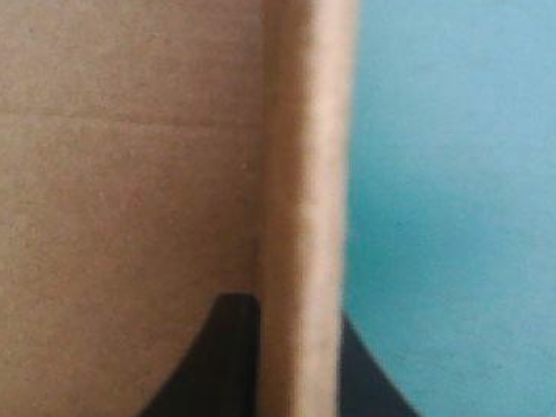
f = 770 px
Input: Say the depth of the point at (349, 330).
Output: I'd say 10.7 cm.
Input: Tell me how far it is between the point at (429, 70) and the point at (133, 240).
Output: Somewhere around 7.4 cm.
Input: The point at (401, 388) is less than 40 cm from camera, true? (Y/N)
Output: Y
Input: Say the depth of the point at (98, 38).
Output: Approximately 15.9 cm.
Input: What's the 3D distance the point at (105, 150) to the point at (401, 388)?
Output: I get 8.6 cm.
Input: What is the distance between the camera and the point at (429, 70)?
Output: About 16.7 cm from the camera.
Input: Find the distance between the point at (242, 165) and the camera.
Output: Estimated at 15.9 cm.
